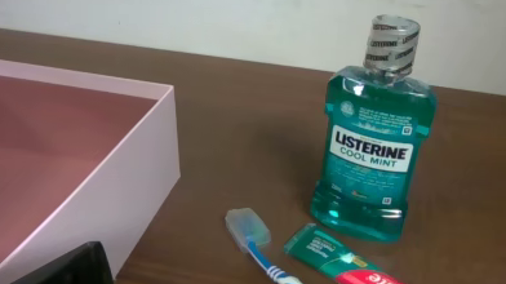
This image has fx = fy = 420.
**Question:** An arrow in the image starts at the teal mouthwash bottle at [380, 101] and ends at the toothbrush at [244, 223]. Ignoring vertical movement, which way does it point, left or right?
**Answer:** left

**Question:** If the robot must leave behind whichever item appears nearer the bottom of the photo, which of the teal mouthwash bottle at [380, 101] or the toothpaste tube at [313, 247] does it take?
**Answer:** the teal mouthwash bottle

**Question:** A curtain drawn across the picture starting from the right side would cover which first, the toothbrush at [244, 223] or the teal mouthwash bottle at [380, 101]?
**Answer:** the teal mouthwash bottle

